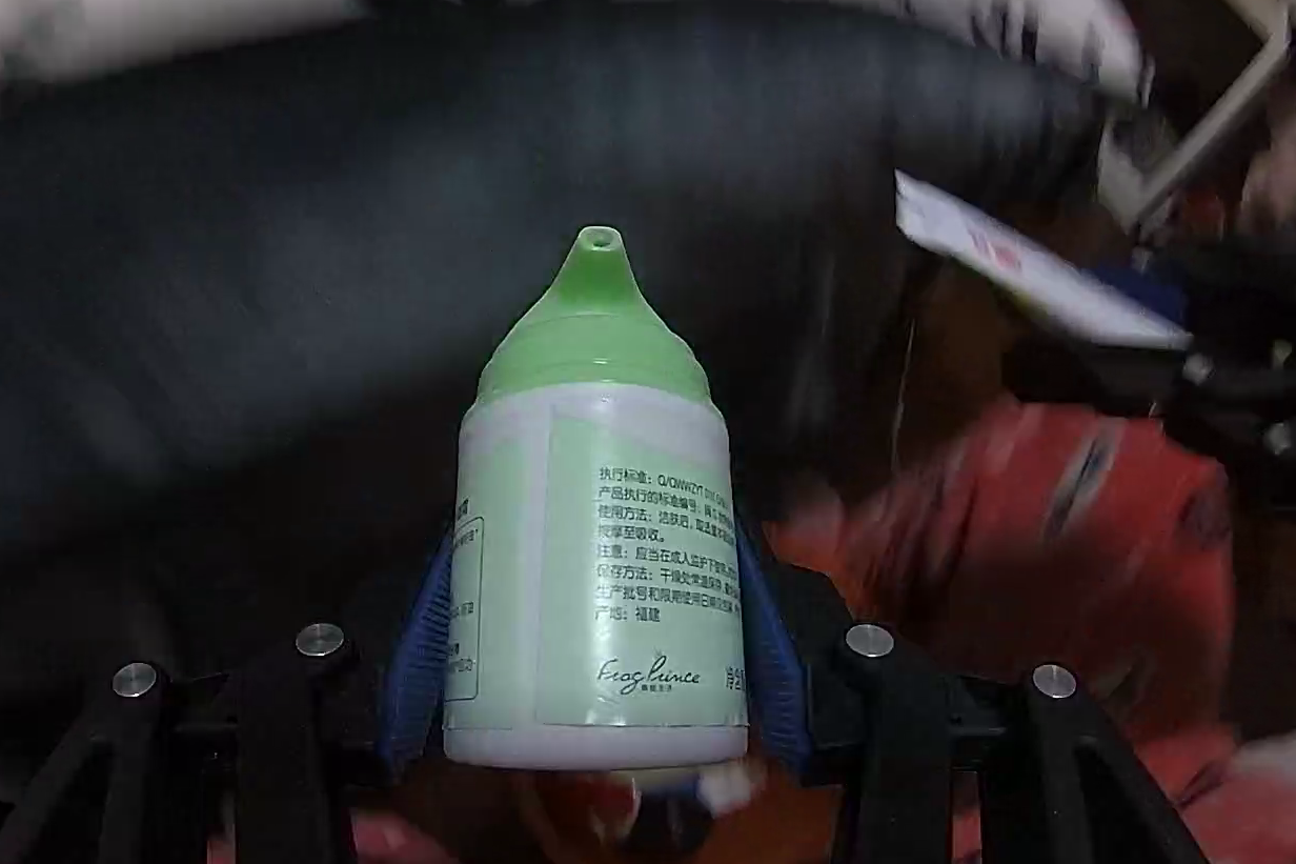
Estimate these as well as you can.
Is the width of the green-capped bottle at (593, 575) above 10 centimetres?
No.
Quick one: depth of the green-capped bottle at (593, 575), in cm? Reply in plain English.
I'd estimate 8.8 centimetres.
